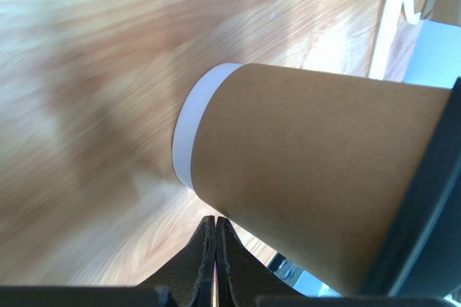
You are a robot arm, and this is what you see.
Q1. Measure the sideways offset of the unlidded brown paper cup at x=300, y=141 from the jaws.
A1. 2.7 cm to the right

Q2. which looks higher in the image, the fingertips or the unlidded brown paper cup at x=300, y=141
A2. the unlidded brown paper cup at x=300, y=141

